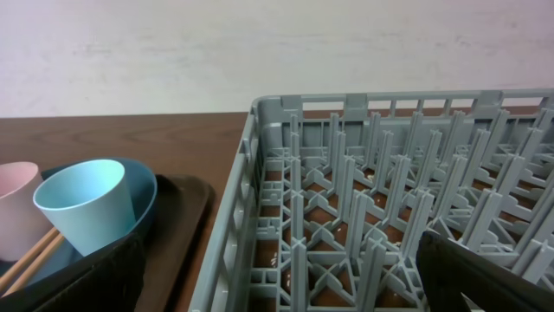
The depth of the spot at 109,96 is 61.8 centimetres.
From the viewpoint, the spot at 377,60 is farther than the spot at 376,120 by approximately 15.2 centimetres.
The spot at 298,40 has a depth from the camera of 53.3 centimetres.
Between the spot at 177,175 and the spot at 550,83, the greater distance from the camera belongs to the spot at 550,83.
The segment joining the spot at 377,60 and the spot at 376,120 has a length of 21.3 centimetres.
